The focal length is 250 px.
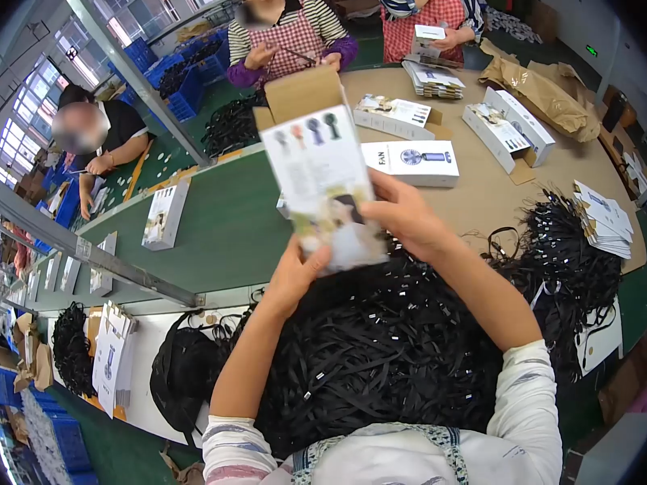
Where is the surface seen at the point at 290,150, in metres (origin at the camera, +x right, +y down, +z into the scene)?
(-0.035, -0.099, 0.255)

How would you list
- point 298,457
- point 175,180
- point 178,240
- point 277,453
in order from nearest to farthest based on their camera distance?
point 298,457 < point 277,453 < point 178,240 < point 175,180

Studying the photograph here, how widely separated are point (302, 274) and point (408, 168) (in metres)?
0.339

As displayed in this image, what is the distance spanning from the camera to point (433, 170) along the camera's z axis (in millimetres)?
467

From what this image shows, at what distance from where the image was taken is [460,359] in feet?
0.974

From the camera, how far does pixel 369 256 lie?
0.294 metres

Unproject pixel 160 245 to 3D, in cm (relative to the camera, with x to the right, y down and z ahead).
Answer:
(-44.8, 0.5, 58.1)

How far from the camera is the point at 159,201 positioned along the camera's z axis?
2.117ft

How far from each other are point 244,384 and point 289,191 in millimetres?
258

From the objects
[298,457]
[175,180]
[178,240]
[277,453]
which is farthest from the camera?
[175,180]

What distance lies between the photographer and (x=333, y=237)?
0.291m

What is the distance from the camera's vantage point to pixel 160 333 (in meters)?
0.524

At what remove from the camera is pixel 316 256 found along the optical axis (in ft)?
0.962

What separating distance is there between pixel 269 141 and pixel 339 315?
0.265m

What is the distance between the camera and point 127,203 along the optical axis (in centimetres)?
79.7

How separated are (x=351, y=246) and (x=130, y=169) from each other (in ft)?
4.274

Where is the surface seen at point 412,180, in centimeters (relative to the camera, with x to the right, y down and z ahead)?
(18.8, -13.0, 49.0)

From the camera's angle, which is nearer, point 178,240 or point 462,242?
point 462,242

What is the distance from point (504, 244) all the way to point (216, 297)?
0.645 m

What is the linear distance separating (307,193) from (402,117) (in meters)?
0.435

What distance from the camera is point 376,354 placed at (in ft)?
1.090

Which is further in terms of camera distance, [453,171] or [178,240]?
[178,240]
